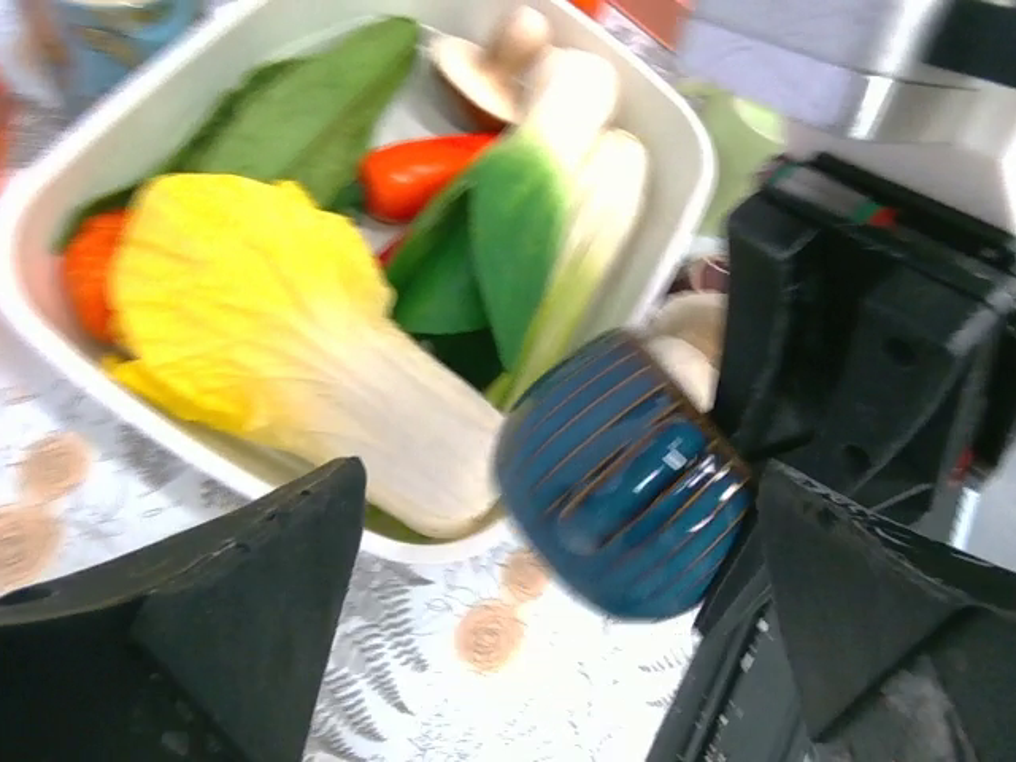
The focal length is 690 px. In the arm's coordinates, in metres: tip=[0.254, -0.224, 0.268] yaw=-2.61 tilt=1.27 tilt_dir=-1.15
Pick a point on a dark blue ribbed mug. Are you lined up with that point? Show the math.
Dark blue ribbed mug: pixel (619, 469)
Going straight down, the gripper lands at: (497, 517)
Error right in the image: about 0.023 m
Error up in the image: about 0.008 m
Image right, in the arm's axes = (cos(yaw), sin(yaw)) = (cos(-2.61), sin(-2.61)) = (-0.862, -0.507)
Image up, in the arm's axes = (-sin(yaw), cos(yaw)) = (0.507, -0.862)
Move = error right * image right + error up * image up = 0.023 * (-0.862, -0.507) + 0.008 * (0.507, -0.862) = (-0.016, -0.019) m
Target = tip + move = (0.254, -0.224) + (-0.016, -0.019) = (0.238, -0.243) m
Distance to move = sqrt((-0.016)^2 + (-0.019)^2) = 0.025 m
Lined up (within 0.02 m)? 0.025 >= 0.02, so no
